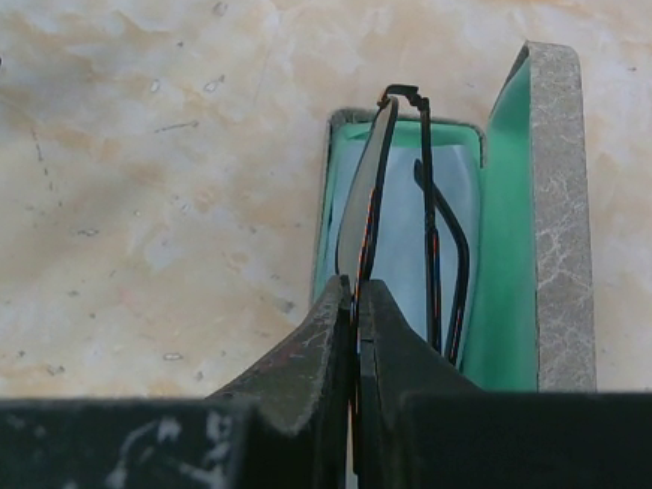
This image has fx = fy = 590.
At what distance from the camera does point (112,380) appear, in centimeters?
22.9 centimeters
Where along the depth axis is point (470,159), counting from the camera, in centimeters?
22.3 centimeters
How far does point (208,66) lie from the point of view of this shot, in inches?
10.2 inches
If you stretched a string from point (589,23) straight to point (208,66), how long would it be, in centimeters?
18.2 centimeters
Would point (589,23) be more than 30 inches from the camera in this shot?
no
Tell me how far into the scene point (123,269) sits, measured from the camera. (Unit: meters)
0.239 meters
